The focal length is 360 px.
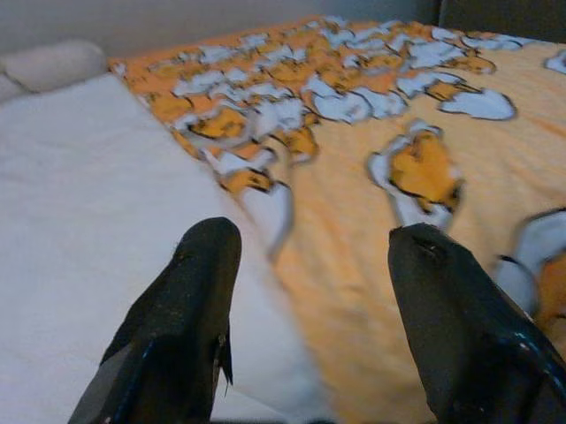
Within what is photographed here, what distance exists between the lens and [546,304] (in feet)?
1.309

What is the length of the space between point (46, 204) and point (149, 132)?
0.238 m

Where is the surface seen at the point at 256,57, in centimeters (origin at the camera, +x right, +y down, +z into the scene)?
(-8.0, -44.2, 102.6)

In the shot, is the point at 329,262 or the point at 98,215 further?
the point at 98,215

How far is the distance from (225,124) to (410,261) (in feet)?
1.950

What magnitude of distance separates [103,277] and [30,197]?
268mm

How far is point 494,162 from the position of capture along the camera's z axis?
472 millimetres

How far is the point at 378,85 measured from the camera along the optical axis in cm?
73.0

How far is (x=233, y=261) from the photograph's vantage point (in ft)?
0.301

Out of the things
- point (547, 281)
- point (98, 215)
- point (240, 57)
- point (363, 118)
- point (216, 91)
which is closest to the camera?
point (547, 281)

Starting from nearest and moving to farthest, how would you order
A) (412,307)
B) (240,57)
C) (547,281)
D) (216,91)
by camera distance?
(412,307) → (547,281) → (216,91) → (240,57)

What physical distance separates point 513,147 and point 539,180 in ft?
0.237

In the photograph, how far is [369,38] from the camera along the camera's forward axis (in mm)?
1054

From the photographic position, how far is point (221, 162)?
22.46 inches

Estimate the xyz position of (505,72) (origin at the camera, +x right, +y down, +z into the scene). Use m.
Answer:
(0.445, -0.284, 0.726)

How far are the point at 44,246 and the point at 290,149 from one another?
13.96 inches

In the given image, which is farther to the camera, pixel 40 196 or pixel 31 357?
pixel 40 196

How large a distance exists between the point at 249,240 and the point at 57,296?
0.706ft

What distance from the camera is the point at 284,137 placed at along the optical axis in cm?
56.3

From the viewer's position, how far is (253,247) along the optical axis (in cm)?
42.4

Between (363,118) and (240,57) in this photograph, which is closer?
(363,118)

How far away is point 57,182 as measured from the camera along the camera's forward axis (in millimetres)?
593

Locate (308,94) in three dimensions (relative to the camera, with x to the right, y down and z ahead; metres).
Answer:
(0.046, -0.236, 0.721)
